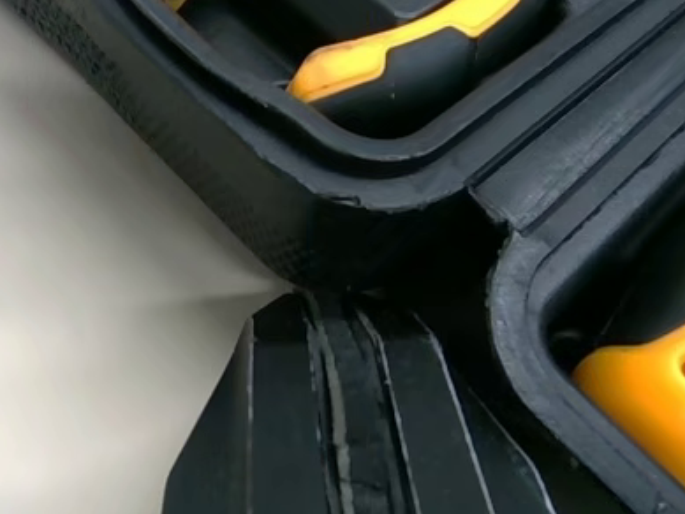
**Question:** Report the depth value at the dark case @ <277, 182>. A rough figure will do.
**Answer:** 8 centimeters

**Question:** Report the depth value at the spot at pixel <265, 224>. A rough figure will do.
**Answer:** 9 centimeters

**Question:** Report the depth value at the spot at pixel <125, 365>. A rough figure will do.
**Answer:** 10 centimeters

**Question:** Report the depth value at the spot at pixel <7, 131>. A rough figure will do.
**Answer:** 11 centimeters

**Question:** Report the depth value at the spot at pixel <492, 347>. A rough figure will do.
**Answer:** 7 centimeters

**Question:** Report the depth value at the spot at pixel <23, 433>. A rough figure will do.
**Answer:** 9 centimeters

